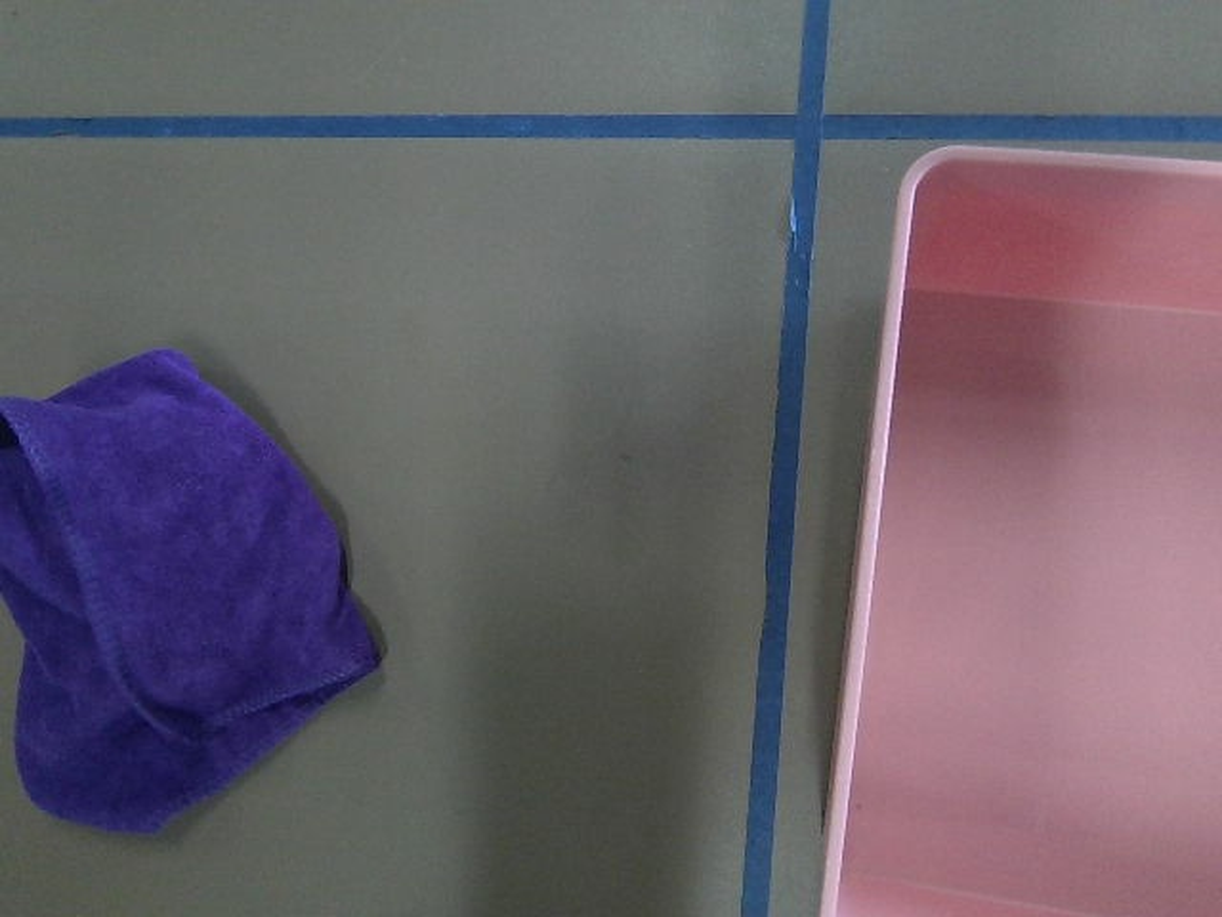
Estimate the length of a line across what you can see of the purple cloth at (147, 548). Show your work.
Real size ≈ 18.0 cm
Edges: (94, 375), (222, 788)
Size in the image = sqrt((222 - 94)^2 + (788 - 375)^2) = 432 px
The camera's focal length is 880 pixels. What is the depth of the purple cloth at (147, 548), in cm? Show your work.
Distance from the camera = focal length * real size / size in the image = 880 * 18.0 / 432 = 36.7 cm
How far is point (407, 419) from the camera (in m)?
0.376
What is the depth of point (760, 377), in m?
0.351
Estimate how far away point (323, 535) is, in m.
0.363
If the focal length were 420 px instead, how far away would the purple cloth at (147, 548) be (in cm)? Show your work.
Distance from the camera = focal length * real size / size in the image = 420 * 18.0 / 432 = 17.5 cm
